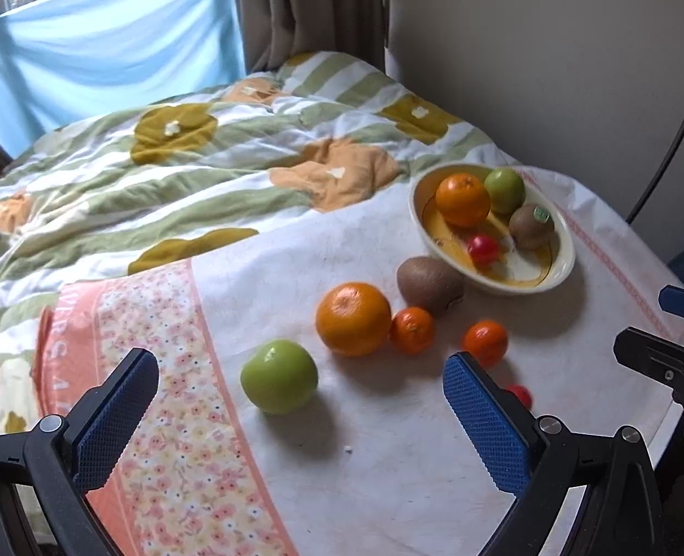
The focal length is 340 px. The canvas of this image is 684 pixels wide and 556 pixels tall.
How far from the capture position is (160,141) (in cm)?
74.0

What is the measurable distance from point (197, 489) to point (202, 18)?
1481mm

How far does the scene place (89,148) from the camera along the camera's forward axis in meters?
0.74

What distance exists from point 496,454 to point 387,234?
294mm

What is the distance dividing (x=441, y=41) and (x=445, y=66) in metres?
0.10

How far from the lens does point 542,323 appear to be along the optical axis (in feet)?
0.95

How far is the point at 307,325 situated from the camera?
0.28 m

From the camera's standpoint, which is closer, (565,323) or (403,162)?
(565,323)

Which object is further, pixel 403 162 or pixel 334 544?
pixel 403 162

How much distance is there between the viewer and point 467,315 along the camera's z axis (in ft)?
0.96

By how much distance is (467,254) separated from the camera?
0.33 m

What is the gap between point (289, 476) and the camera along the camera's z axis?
205 millimetres

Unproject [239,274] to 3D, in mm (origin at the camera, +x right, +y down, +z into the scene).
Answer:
(-97, -2, 310)

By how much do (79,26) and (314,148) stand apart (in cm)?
110.7

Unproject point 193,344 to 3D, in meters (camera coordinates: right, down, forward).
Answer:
(-0.124, 0.058, 0.262)

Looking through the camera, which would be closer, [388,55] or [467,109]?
[467,109]

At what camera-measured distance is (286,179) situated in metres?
0.68

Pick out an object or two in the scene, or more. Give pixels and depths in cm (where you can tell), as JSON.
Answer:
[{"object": "floral orange band", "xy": [194, 469]}, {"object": "quilted bed", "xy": [140, 183], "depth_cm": 64.3}, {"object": "kiwi", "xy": [430, 278], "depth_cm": 27.2}, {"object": "green apple", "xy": [279, 375], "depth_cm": 20.8}]
